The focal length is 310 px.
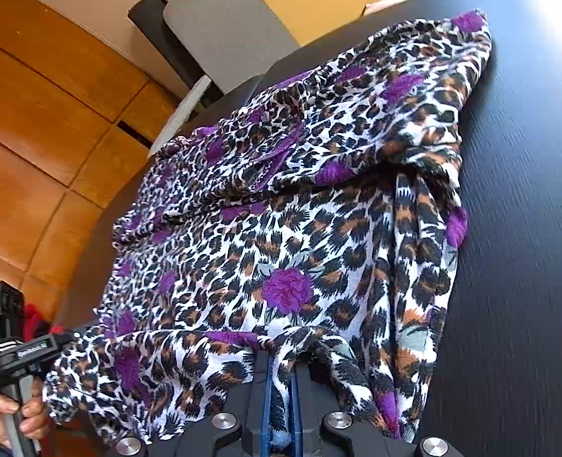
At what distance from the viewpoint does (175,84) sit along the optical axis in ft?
4.61

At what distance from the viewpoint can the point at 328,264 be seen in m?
0.15

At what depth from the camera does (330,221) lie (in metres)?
0.17

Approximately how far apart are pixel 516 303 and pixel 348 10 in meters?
0.90

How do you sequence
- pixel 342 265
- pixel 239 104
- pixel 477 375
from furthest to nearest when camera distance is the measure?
pixel 239 104, pixel 342 265, pixel 477 375

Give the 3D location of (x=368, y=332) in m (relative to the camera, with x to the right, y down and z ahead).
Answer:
(0.033, 0.039, 0.109)

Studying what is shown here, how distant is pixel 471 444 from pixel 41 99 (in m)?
1.56

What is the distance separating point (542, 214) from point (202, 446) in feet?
0.47

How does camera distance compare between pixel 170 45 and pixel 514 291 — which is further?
pixel 170 45

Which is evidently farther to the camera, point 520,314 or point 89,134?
point 89,134

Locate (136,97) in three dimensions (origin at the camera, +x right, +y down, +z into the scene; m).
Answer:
(-0.712, -0.681, 1.340)

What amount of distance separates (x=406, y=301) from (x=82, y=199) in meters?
1.30

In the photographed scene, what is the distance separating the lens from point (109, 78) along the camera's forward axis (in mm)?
1232

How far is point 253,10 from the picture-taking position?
31.18 inches

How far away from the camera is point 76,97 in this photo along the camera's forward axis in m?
1.09

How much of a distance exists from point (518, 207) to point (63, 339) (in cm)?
41.7

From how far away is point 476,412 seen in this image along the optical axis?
0.07 m

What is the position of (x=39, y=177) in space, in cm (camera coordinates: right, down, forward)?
(-94.3, -24.1, 93.9)

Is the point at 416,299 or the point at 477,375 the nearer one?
the point at 477,375

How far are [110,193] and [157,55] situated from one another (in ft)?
2.33

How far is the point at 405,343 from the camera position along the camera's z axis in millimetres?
100

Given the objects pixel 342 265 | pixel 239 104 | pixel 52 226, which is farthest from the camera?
pixel 52 226

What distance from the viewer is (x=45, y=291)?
0.89 metres
